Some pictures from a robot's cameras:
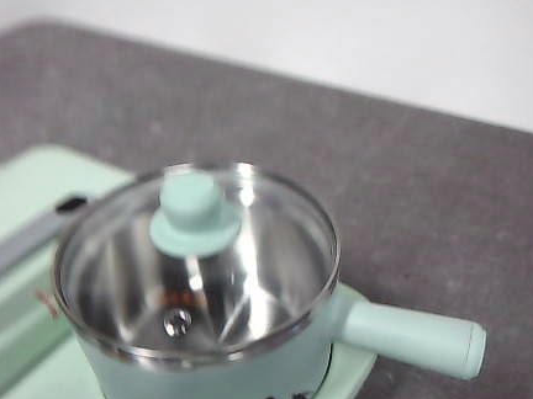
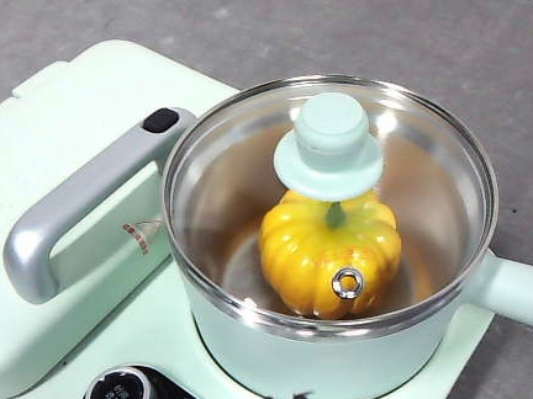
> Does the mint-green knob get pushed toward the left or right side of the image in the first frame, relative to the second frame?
left
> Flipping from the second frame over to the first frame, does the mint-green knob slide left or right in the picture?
left
